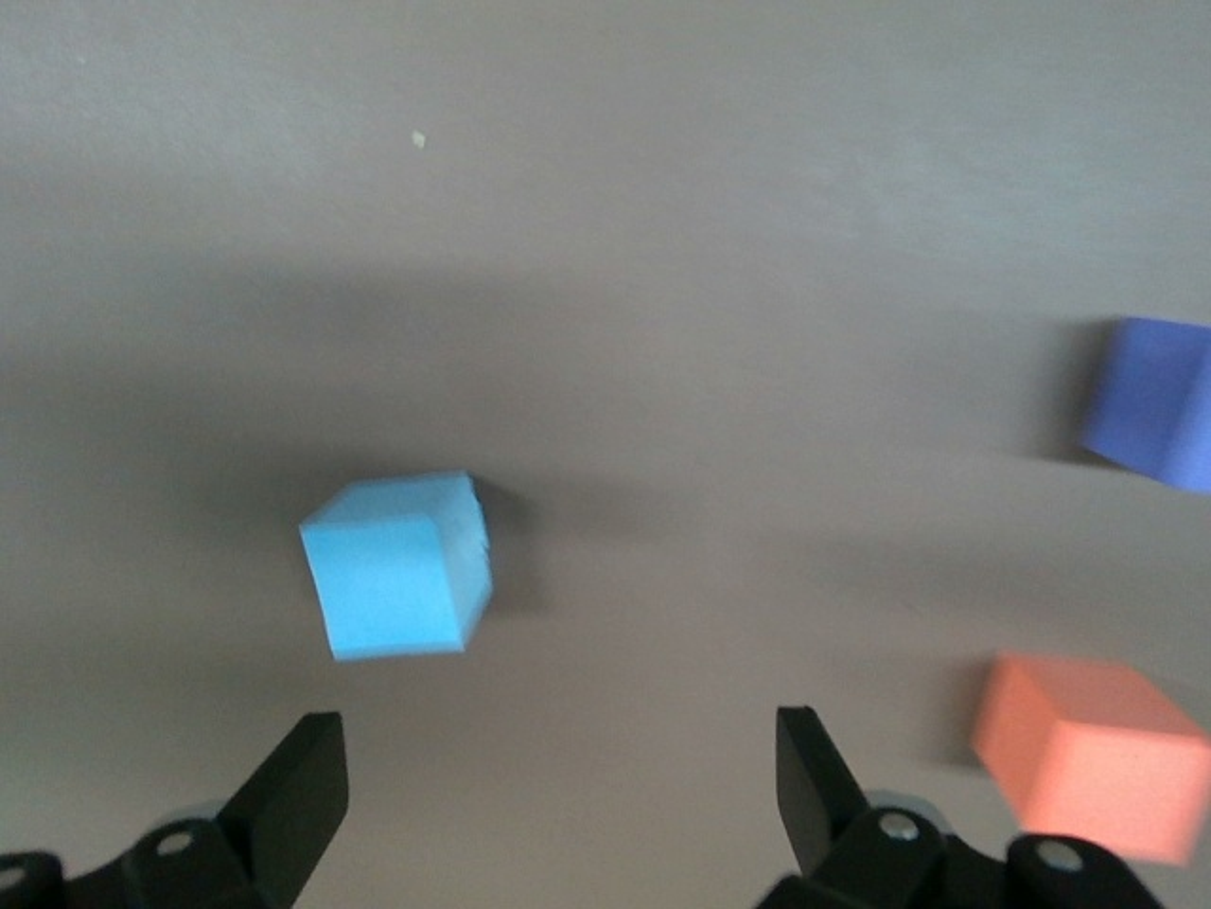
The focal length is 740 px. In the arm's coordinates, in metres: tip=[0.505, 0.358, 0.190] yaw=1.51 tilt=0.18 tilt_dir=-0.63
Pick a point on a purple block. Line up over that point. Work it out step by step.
Purple block: at (1155, 400)
Going straight down, the gripper lands at: (623, 476)
Offset right in the picture ≈ 0.211 m
Offset up in the picture ≈ 0.046 m
Picture right, in the arm's axes = (cos(yaw), sin(yaw)) = (cos(1.51), sin(1.51)) = (0.061, 0.998)
Picture up, in the arm's axes = (-sin(yaw), cos(yaw)) = (-0.998, 0.061)
Move = offset right * picture right + offset up * picture up = 0.211 * (0.061, 0.998) + 0.046 * (-0.998, 0.061) = (-0.033, 0.213) m
Goal = tip + move = (0.505, 0.358) + (-0.033, 0.213) = (0.472, 0.571) m
Distance to move = sqrt((-0.033)^2 + 0.213^2) = 0.216 m
Lined up to begin with (within 0.02 m)? 0.216 >= 0.02, so no
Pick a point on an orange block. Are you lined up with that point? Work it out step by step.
Orange block: at (1094, 752)
Going straight down, the gripper lands at: (623, 476)
Offset right in the picture ≈ 0.203 m
Offset up in the picture ≈ -0.101 m
Picture right, in the arm's axes = (cos(yaw), sin(yaw)) = (cos(1.51), sin(1.51)) = (0.061, 0.998)
Picture up, in the arm's axes = (-sin(yaw), cos(yaw)) = (-0.998, 0.061)
Move = offset right * picture right + offset up * picture up = 0.203 * (0.061, 0.998) + (-0.101) * (-0.998, 0.061) = (0.113, 0.196) m
Goal = tip + move = (0.505, 0.358) + (0.113, 0.196) = (0.618, 0.554) m
Distance to move = sqrt(0.113^2 + 0.196^2) = 0.226 m
Lined up (within 0.02 m)? 0.226 >= 0.02, so no
